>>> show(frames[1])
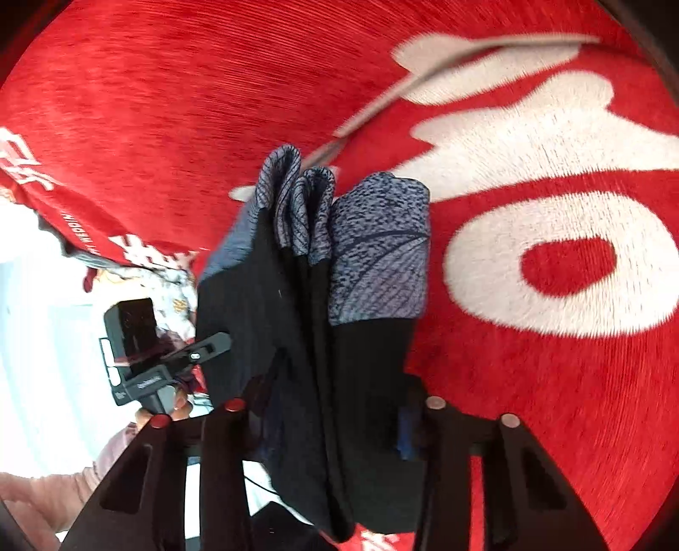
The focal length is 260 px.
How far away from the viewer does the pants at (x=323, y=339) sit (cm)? 10.7 centimetres
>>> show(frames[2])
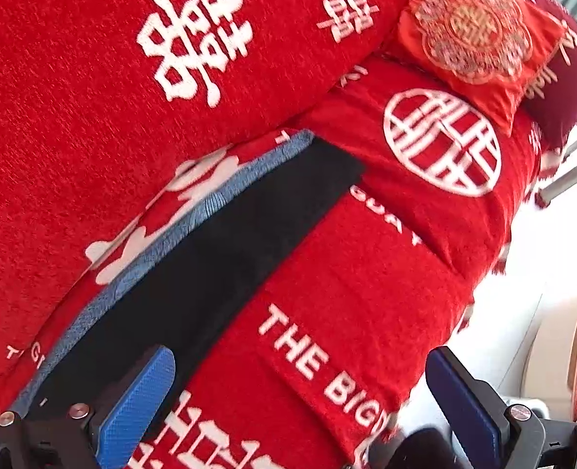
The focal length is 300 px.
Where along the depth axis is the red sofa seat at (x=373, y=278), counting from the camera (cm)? 43.1 centimetres
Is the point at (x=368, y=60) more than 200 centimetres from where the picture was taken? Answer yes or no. no
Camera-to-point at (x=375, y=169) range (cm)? 52.9 centimetres
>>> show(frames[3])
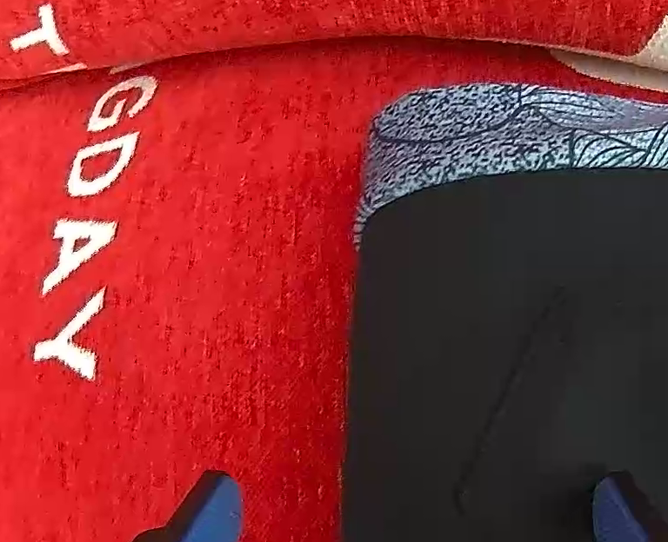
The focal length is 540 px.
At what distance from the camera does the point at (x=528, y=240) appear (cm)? 12.4 centimetres
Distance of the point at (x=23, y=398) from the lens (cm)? 18.9 centimetres
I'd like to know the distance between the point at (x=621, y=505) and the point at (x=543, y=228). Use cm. 6.8 centimetres
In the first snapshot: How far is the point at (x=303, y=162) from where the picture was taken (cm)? 20.8 centimetres
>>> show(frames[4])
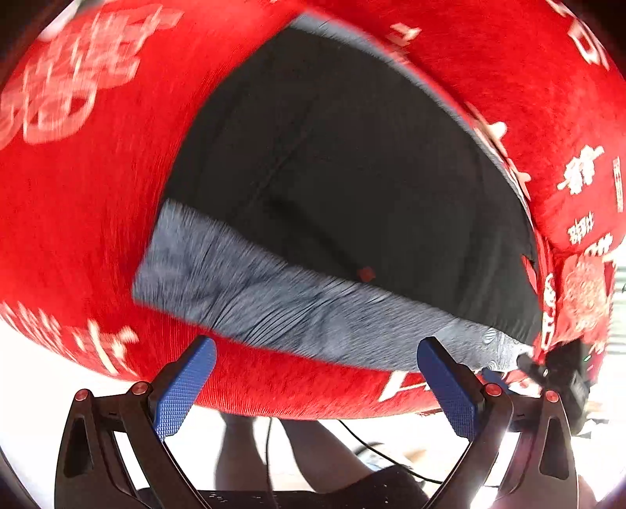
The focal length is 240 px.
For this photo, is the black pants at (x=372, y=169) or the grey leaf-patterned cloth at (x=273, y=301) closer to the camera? the grey leaf-patterned cloth
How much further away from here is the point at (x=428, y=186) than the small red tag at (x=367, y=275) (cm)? 3.4 centimetres
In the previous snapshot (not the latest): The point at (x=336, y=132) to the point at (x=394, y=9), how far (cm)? 5.4 centimetres
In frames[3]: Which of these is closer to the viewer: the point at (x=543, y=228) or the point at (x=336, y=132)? the point at (x=543, y=228)
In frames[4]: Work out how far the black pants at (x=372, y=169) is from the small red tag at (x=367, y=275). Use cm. 8.6 centimetres
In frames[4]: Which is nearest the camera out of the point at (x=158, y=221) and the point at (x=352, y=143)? the point at (x=158, y=221)
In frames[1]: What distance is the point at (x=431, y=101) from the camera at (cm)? 12.3 centimetres
